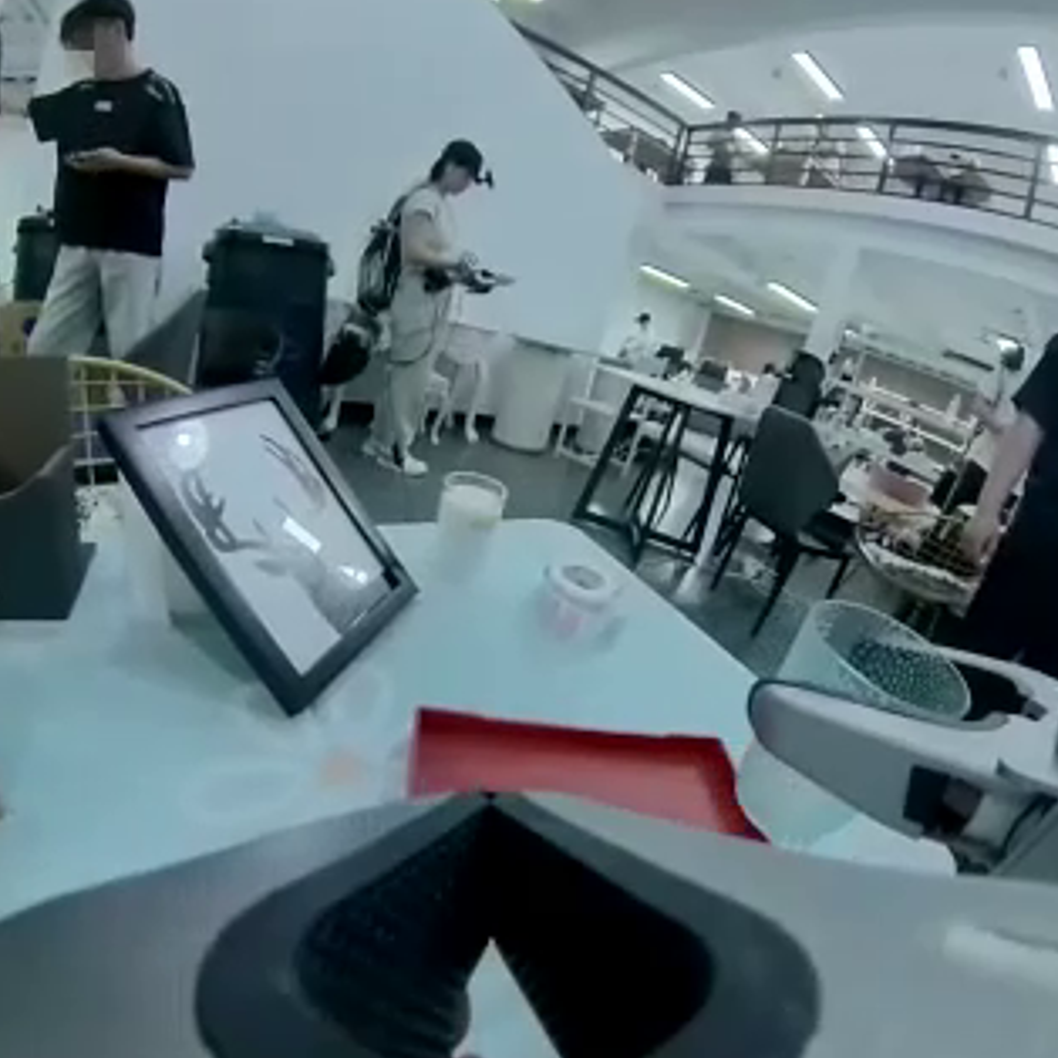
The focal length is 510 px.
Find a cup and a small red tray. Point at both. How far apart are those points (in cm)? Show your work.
Cup: at (470, 510), depth ≈ 41.4 cm
Small red tray: at (672, 780), depth ≈ 27.5 cm
Gap across the image ≈ 20.6 cm
Depth gap = 41.4 - 27.5 = 13.9 cm
Total distance = √(gap across the image² + depth gap²) = √(20.6² + 13.9²) = 24.9 cm
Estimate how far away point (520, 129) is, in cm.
251.5
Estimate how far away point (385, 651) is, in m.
0.332
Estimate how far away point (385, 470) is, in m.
2.288
